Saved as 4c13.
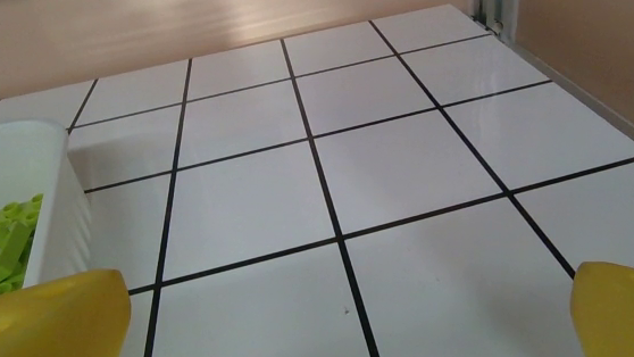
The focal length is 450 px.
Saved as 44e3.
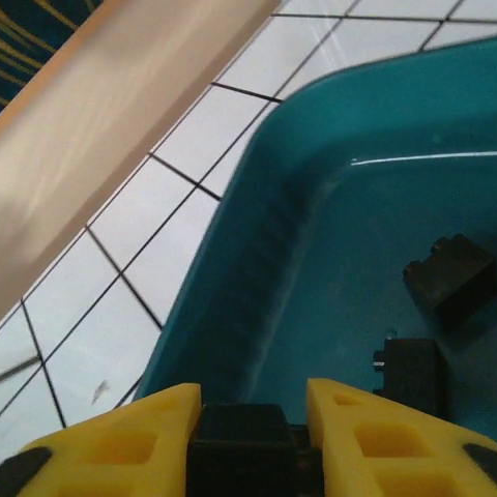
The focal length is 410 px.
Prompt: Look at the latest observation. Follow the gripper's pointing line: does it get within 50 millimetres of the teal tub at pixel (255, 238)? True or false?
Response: True.

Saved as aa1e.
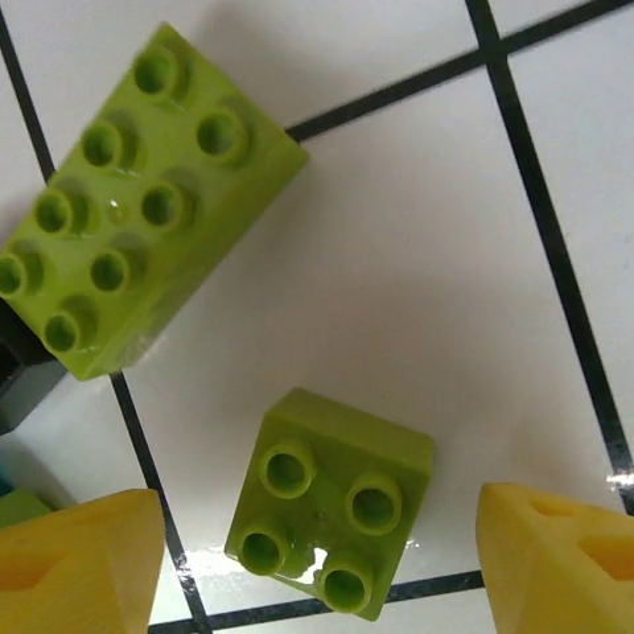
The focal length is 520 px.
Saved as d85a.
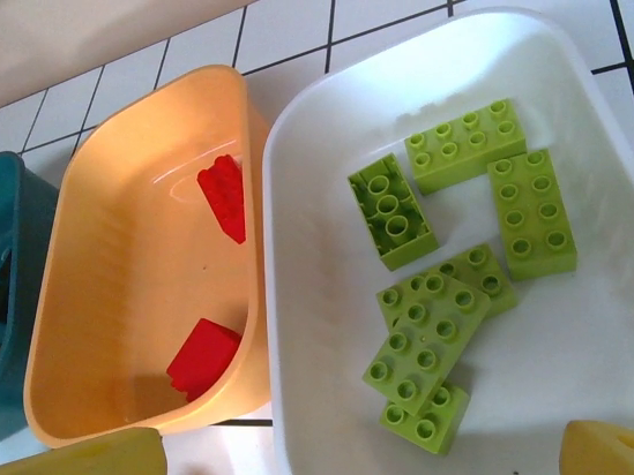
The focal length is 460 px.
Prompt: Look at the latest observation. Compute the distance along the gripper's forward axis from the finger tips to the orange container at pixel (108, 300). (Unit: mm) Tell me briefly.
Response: The orange container at pixel (108, 300) is 221 millimetres ahead.

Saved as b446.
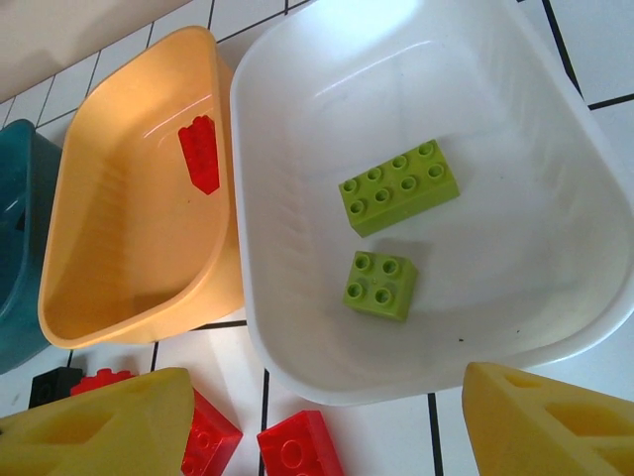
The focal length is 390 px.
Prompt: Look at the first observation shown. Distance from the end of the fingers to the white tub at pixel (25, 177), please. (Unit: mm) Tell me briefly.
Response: approx 277 millimetres

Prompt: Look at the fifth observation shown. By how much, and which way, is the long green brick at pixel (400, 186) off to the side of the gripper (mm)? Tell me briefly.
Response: Close to 44 millimetres right.

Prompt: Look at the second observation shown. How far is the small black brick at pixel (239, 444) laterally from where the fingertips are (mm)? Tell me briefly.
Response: 3 millimetres left to line up with the small black brick at pixel (239, 444).

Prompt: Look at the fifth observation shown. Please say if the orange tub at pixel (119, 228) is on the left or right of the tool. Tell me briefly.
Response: My answer: left.

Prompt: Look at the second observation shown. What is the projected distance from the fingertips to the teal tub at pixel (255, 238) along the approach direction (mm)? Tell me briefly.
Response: About 142 millimetres along the axis.

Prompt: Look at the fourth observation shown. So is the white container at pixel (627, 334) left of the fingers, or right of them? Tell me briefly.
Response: I'm going with right.

